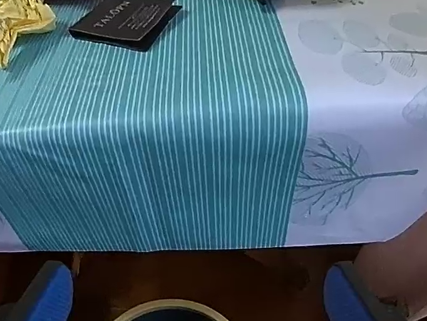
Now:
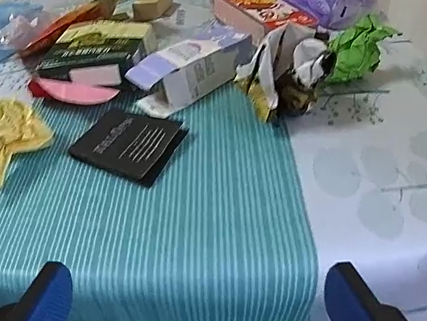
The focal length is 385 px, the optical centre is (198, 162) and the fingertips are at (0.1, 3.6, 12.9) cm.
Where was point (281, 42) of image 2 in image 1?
out of view
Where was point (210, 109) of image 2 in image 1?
out of view
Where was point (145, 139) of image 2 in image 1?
[142, 13]
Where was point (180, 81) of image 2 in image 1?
out of view
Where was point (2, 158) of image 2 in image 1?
[8, 37]
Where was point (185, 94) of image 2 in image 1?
out of view
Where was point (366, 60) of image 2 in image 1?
out of view
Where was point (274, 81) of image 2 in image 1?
out of view
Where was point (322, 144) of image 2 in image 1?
[306, 16]
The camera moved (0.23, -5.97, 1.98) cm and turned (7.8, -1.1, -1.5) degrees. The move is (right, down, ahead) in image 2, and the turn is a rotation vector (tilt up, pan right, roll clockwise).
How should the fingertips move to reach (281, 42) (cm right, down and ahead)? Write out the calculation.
Match in image 1: out of view, so can't triangulate
Estimated depth ≈ 24.7 cm
Right of the camera ≈ 5.6 cm
Down from the camera ≈ -8.1 cm
Offset = (right, down, depth) - fingertips = (5.6, -8.1, 24.7) - (0.1, 3.6, 12.9) = (5.5, -11.7, 11.8) cm
Is that point where the fingertips would close? no
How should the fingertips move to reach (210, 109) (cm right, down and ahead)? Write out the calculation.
Match in image 1: out of view, so can't triangulate
Estimated depth ≈ 30.7 cm
Right of the camera = (x - centre x) × depth / focal length = (210 - 198) × 30.7 / 385 = 1.0 cm
Down from the camera = (y - centre y) × depth / focal length = (109 - 162) × 30.7 / 385 = -4.2 cm
Offset = (right, down, depth) - fingertips = (1.0, -4.2, 30.7) - (0.1, 3.6, 12.9) = (0.9, -7.8, 17.8) cm
Is that point where the fingertips would close? no
